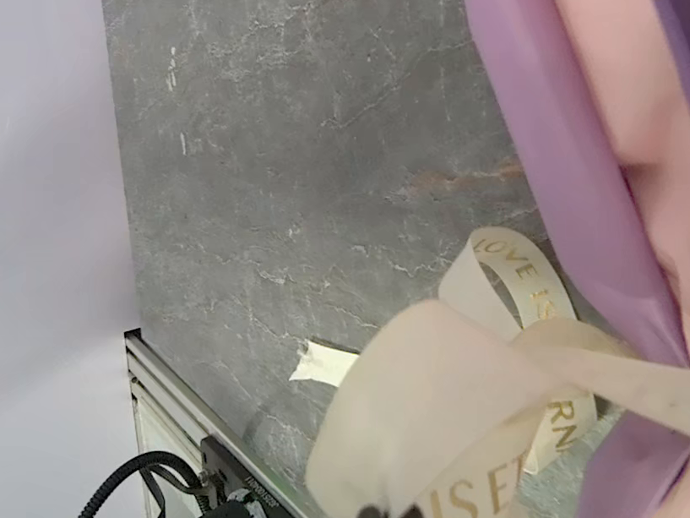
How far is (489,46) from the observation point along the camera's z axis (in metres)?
0.154

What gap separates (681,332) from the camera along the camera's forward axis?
14.0 centimetres

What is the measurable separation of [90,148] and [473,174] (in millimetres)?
505

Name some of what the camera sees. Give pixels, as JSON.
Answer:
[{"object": "cream lettered ribbon", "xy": [663, 393]}]

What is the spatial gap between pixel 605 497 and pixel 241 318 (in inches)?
12.89

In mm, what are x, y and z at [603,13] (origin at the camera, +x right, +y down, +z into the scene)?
(57, -50, 117)

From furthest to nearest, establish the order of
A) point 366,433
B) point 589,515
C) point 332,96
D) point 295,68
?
point 295,68 > point 332,96 > point 589,515 > point 366,433

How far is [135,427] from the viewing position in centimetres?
74.5

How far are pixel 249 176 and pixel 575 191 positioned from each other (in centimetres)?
28.4

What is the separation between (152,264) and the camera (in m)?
0.593

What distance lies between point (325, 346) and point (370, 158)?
126 millimetres

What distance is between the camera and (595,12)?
11.9cm

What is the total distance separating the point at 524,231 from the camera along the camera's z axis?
0.746ft

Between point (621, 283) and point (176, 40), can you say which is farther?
point (176, 40)

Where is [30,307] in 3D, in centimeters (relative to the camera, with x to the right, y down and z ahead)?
(-33.0, 4.5, 63.6)

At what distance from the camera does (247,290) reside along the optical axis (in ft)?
1.431

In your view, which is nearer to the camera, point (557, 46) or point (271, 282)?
point (557, 46)

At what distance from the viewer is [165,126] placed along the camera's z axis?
494 mm
